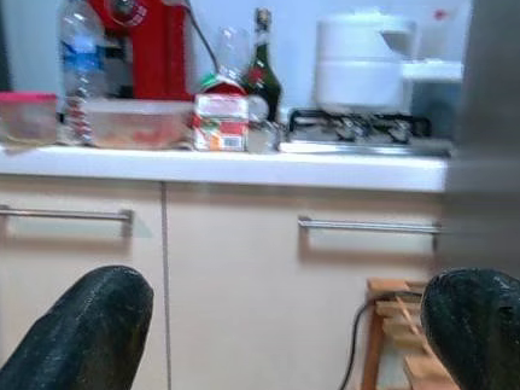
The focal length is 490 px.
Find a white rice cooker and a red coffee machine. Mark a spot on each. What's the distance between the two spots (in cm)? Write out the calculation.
White rice cooker: pixel (367, 69), depth ≈ 78.9 cm
Red coffee machine: pixel (142, 10), depth ≈ 82.9 cm
Gap across the image ≈ 38.9 cm
Depth gap = 82.9 - 78.9 = 4.0 cm
Total distance = sqrt(gap across the image^2 + depth gap^2) = sqrt(38.9^2 + 4.0^2) = 39.1 cm
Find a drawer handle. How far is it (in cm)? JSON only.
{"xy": [305, 223], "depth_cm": 66.0}
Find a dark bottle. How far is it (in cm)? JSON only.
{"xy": [261, 81], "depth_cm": 82.6}
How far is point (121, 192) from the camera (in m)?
0.678
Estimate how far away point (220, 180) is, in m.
0.650
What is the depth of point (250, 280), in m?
0.706
